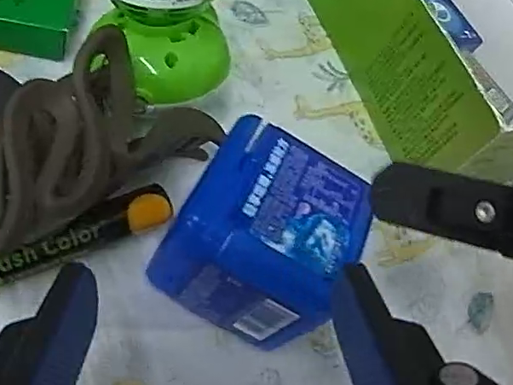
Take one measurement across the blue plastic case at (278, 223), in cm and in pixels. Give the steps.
Real size ≈ 6.6 cm
Edge pixels: (218, 324), (320, 155)
Size in the image = √((320 − 218)² + (324 − 155)²) = 197 px
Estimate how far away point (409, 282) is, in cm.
22.0
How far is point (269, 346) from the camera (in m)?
0.174
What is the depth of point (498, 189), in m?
0.118
